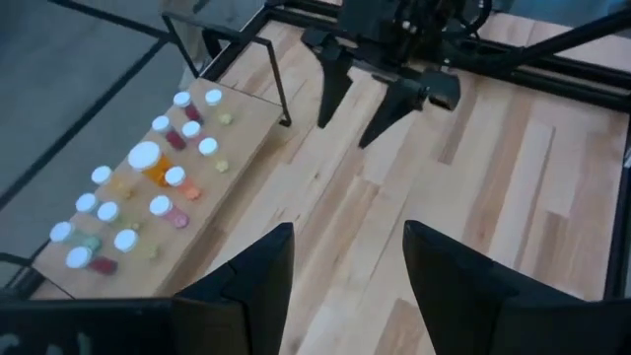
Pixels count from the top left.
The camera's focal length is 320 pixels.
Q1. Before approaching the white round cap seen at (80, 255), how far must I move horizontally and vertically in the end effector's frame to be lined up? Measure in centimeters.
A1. left 30.5cm and down 16.5cm

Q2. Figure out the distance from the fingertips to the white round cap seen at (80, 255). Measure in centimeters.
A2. 42.0cm

